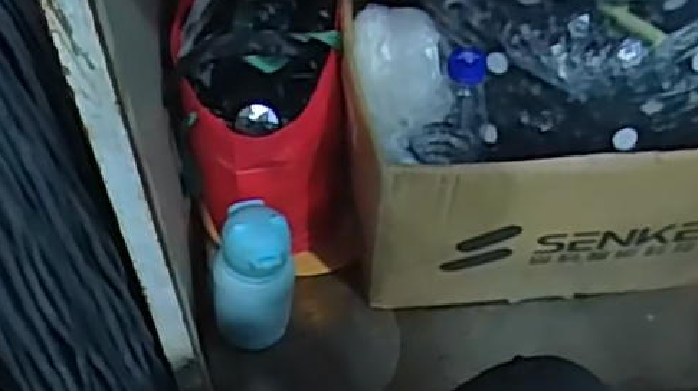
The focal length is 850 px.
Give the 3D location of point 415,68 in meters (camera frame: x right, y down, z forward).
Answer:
(0.059, -0.116, 0.816)

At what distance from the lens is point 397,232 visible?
80.3 cm

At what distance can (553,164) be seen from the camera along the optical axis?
2.455ft

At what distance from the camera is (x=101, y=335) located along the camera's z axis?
1.757ft

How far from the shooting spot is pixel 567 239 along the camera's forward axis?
2.774 feet

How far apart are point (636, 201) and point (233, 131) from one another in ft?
1.21

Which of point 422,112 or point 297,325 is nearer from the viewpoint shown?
point 422,112

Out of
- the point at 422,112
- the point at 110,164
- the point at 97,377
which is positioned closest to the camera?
the point at 110,164

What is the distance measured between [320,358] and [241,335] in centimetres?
9.1

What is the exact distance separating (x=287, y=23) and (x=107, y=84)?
44.8 centimetres

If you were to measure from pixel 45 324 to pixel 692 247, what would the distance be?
662 millimetres

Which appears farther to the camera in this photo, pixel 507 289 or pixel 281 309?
pixel 507 289

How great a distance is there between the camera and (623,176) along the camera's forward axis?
75.7 cm

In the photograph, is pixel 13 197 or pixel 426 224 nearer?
pixel 13 197

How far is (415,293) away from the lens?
0.93 m

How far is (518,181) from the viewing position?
754 millimetres

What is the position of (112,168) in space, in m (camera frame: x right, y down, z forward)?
(-0.133, -0.015, 0.471)

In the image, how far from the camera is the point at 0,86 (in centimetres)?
39.6

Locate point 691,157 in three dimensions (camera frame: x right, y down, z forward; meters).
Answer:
(0.280, -0.029, 0.747)

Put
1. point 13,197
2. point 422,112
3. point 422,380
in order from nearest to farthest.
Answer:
point 13,197 → point 422,112 → point 422,380

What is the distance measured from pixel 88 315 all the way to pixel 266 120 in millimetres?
296

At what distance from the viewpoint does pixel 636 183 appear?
770 millimetres

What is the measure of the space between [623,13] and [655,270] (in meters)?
0.32
